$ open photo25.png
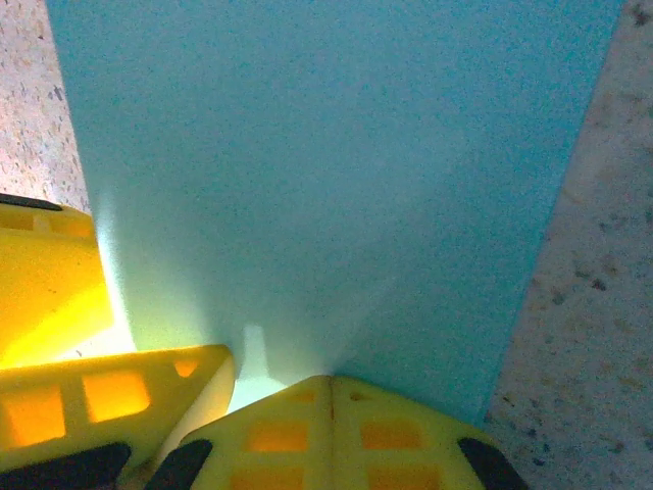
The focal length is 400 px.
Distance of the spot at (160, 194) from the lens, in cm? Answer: approximately 10.1 centimetres
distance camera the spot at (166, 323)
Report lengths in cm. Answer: approximately 11.7 centimetres
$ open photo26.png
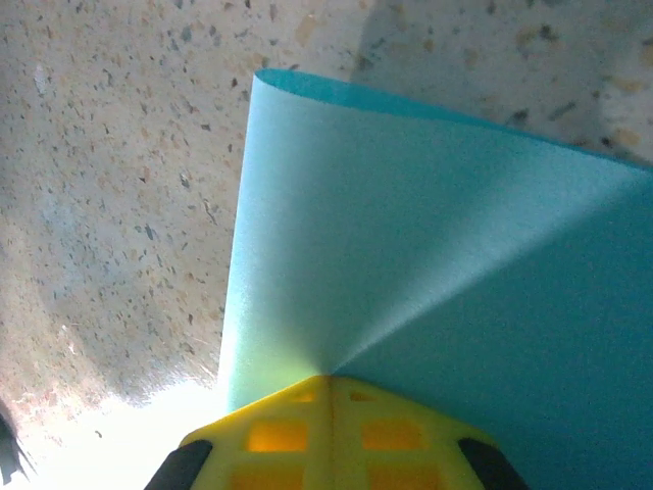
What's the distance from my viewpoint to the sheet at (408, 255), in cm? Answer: approximately 7.1 centimetres
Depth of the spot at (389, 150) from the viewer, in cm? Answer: approximately 6.6 centimetres
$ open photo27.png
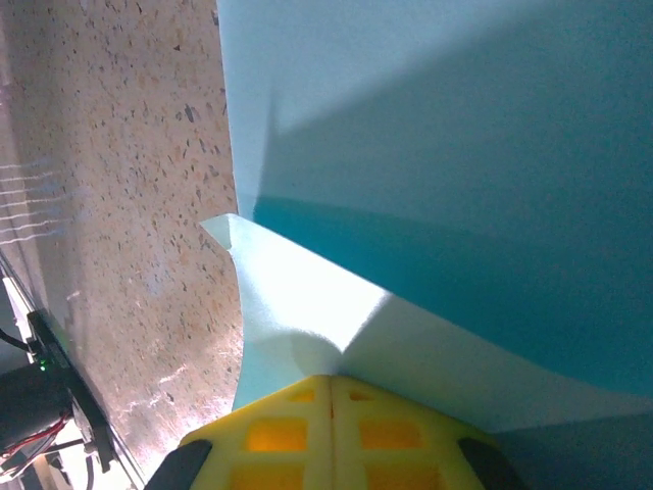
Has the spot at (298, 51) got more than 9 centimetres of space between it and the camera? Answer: no
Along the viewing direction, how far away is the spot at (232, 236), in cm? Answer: approximately 10.5 centimetres
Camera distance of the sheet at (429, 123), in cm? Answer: approximately 6.0 centimetres
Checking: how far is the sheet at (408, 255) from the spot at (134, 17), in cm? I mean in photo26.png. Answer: approximately 9.3 centimetres
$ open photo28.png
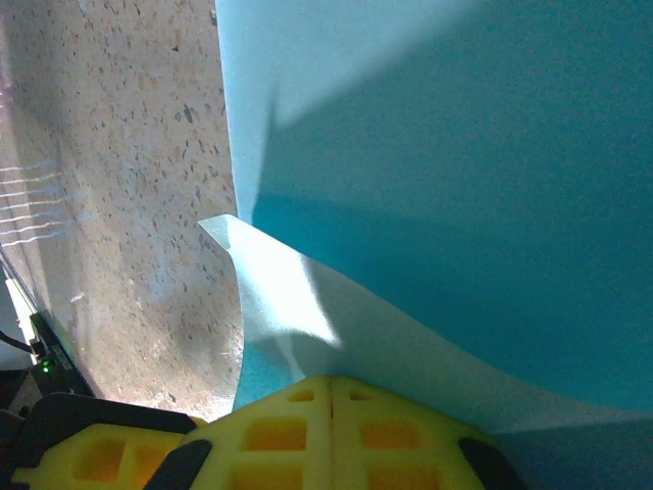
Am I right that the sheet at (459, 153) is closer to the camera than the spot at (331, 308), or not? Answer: yes
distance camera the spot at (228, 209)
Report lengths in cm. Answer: approximately 10.5 centimetres
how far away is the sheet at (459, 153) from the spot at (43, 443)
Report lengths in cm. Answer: approximately 10.8 centimetres
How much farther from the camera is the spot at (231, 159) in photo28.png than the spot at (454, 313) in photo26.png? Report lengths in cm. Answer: 2.8 centimetres
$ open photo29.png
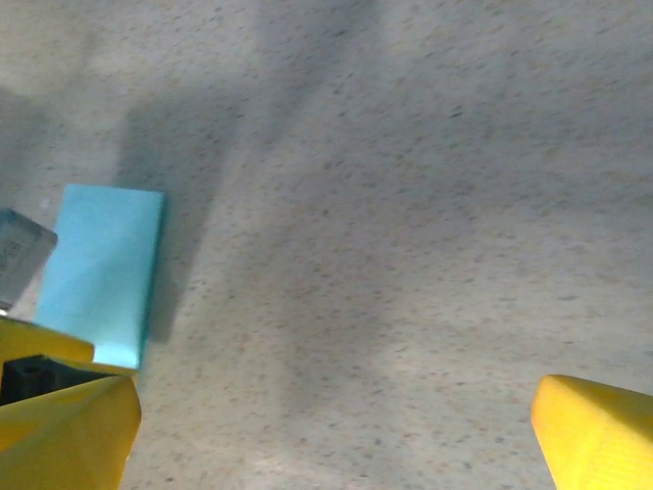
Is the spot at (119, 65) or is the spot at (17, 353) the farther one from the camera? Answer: the spot at (119, 65)
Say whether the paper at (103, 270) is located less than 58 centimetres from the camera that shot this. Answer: yes
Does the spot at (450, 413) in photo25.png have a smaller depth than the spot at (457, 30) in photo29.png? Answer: yes
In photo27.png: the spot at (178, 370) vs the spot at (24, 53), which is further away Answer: the spot at (24, 53)
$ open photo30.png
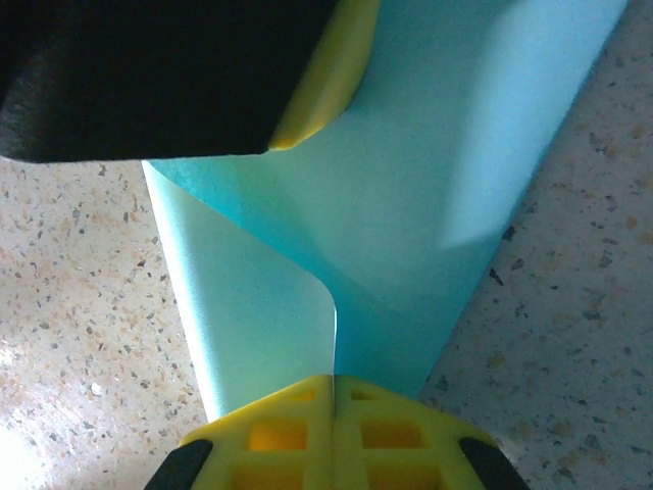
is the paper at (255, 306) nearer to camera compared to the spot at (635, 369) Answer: no
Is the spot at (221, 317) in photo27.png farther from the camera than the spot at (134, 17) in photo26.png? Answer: yes
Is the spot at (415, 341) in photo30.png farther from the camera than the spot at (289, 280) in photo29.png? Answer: no
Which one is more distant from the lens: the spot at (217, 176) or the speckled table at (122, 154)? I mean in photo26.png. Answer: the speckled table at (122, 154)
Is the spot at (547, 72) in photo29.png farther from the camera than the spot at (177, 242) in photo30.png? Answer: yes
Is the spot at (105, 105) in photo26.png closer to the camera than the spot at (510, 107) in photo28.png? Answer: no
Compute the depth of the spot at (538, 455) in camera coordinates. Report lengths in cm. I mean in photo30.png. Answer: approximately 9.0 centimetres
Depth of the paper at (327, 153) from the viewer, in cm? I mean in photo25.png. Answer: approximately 7.1 centimetres
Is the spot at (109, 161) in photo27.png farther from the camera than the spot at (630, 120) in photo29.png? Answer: no
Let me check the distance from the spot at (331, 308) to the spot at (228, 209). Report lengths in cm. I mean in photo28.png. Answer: approximately 4.0 centimetres
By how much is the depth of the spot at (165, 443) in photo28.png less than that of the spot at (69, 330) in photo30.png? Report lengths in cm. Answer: 3.1 centimetres
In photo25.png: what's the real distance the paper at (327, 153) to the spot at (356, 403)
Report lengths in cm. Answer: approximately 4.7 centimetres
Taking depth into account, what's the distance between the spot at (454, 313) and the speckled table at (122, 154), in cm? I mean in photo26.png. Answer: approximately 10.6 centimetres
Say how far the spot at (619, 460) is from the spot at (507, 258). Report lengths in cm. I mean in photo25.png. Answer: approximately 3.5 centimetres
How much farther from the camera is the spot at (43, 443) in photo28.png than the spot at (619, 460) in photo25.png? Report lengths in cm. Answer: 3.1 centimetres
